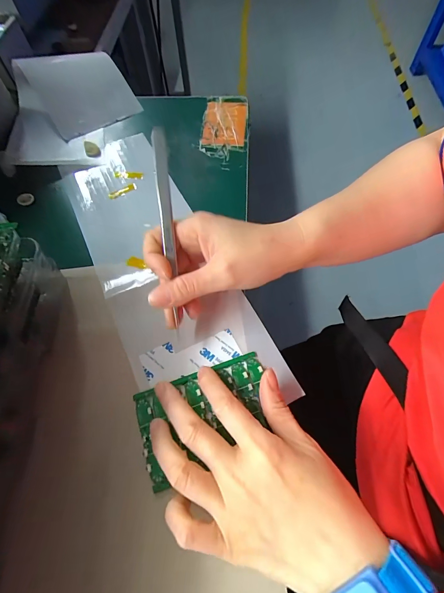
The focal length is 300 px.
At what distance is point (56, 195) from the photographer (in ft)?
1.178

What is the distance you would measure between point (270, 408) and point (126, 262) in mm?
187

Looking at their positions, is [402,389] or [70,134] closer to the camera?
[402,389]

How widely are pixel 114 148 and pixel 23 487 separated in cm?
35.9

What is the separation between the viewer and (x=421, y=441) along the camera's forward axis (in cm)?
25.4

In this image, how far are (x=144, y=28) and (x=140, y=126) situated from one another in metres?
0.610

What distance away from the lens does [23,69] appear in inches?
15.16

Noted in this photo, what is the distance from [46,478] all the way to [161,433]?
99 mm

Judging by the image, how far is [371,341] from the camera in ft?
1.183

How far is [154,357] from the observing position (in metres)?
0.250

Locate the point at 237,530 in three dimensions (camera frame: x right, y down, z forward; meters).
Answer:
(0.009, 0.129, 0.168)

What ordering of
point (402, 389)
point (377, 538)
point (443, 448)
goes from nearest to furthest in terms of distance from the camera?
point (377, 538) < point (443, 448) < point (402, 389)

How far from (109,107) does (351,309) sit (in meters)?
0.438

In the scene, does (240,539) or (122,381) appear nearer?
(240,539)

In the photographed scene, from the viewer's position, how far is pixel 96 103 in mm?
410

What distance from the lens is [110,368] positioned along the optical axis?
268 millimetres

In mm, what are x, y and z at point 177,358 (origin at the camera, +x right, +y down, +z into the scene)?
(-36, 51, 250)

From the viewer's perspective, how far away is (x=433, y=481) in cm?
24.3

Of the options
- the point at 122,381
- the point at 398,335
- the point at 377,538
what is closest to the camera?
the point at 377,538

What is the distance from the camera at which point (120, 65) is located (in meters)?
0.889

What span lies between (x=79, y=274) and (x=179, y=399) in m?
0.161

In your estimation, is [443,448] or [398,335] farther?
[398,335]

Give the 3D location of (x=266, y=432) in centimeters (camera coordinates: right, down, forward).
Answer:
(2.8, 8.3, 18.7)
